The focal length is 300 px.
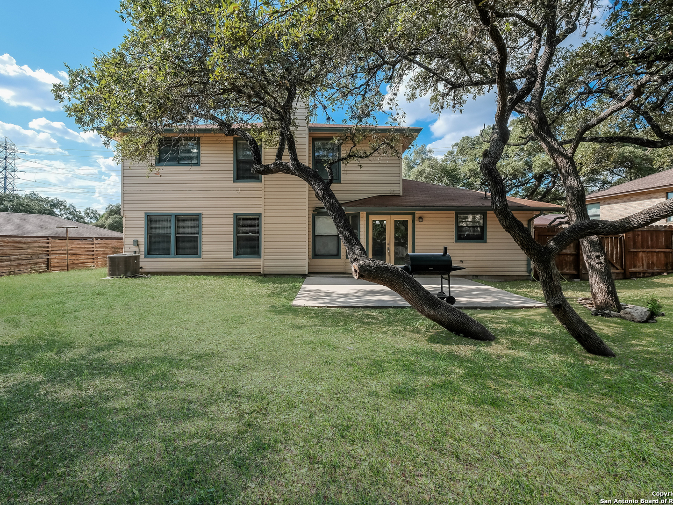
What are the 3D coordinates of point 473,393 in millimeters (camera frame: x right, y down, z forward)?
(1231, 1279, 2752)

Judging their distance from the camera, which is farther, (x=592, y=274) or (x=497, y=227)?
(x=497, y=227)

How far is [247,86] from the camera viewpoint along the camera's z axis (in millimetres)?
5902

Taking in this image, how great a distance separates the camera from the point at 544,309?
620 centimetres

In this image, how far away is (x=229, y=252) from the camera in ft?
35.6

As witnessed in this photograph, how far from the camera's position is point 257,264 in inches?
431

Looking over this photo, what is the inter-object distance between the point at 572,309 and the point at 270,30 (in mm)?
5355

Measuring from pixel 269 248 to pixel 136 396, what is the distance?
8315mm

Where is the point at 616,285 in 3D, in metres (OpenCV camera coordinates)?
(8.51, 1.01, 9.46)

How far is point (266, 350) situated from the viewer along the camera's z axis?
3.69 metres

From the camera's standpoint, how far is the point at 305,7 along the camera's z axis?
419cm

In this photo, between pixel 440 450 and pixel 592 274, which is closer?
pixel 440 450

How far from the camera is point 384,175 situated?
37.5 ft

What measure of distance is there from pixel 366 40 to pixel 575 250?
382 inches

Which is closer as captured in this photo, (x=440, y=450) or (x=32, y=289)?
(x=440, y=450)

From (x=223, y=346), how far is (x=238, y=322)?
1088mm

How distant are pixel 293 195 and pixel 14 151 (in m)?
69.0

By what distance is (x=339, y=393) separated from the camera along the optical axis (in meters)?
2.69

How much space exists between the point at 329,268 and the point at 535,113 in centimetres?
745

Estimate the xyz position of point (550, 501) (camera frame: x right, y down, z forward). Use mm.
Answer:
(1113, 1300, 1602)

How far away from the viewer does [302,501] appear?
153 centimetres

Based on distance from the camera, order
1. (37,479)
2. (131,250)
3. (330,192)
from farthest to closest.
(131,250) → (330,192) → (37,479)

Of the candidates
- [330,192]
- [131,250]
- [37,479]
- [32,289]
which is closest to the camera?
[37,479]
